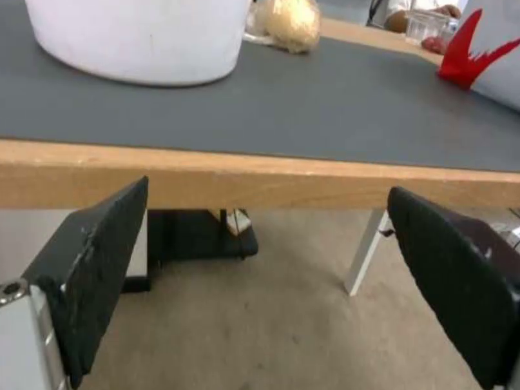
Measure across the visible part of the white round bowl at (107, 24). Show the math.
Physical span ≈ 18.0 cm
Edges: (31, 24), (245, 24)
Apparent span = 245 - 31 = 214 px
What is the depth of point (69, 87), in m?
0.235
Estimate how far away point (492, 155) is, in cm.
30.5
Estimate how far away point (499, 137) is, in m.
0.345
